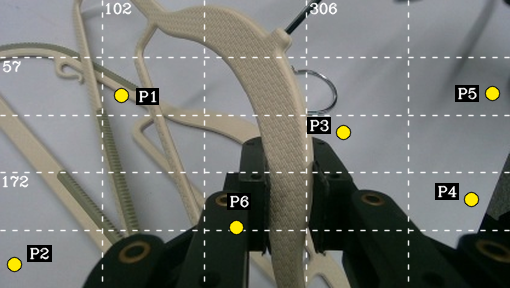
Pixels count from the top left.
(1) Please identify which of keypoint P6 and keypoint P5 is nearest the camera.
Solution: keypoint P6
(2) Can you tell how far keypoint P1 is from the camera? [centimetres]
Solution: approximately 20.2 centimetres
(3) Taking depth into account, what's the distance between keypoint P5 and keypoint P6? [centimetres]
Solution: approximately 29.9 centimetres
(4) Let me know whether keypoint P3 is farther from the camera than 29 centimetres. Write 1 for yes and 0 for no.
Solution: 0
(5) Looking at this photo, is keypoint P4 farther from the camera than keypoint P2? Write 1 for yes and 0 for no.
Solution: 1
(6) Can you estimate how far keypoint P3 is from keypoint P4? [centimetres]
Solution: approximately 10.2 centimetres
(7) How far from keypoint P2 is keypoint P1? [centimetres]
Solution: approximately 12.2 centimetres
